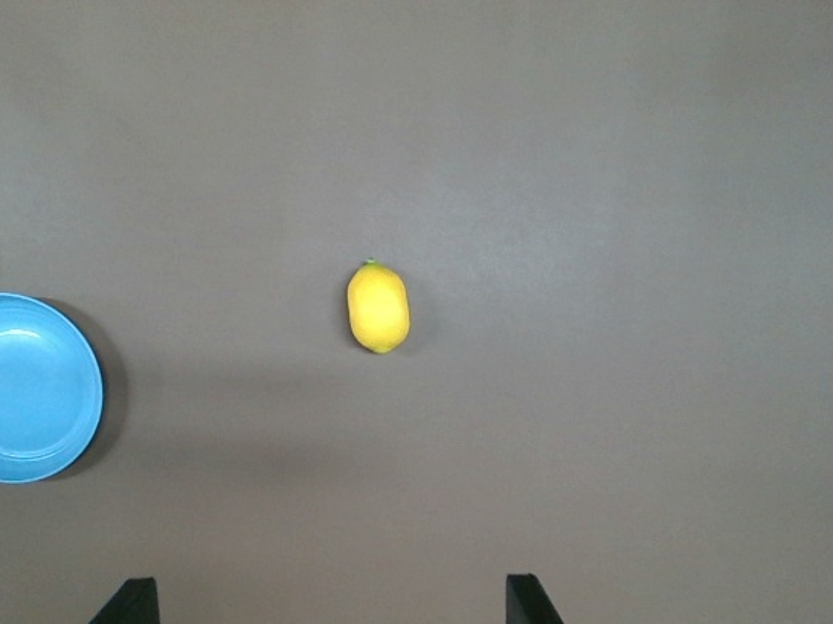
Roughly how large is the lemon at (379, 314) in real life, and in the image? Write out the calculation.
True size ~ 9.2 cm
Edges: (374, 261), (383, 353)
Apparent size = sqrt((383 - 374)**2 + (353 - 261)**2) = 92 px
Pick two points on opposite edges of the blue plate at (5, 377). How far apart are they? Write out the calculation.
True size ~ 19.7 cm
Edges: (6, 293), (6, 481)
Apparent size = 481 - 293 = 188 px
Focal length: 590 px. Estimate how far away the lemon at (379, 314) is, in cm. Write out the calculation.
Distance from the camera = focal length * true size / apparent size = 590 * 9.2 / 92 = 59.0 cm
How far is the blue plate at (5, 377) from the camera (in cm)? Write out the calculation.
Distance from the camera = focal length * true size / apparent size = 590 * 19.7 / 188 = 61.8 cm
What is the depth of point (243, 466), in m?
0.637
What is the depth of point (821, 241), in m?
0.606
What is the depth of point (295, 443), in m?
0.634
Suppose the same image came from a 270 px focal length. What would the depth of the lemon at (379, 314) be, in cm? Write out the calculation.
Distance from the camera = focal length * true size / apparent size = 270 * 9.2 / 92 = 27.0 cm
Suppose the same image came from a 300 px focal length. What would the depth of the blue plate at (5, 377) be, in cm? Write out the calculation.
Distance from the camera = focal length * true size / apparent size = 300 * 19.7 / 188 = 31.4 cm
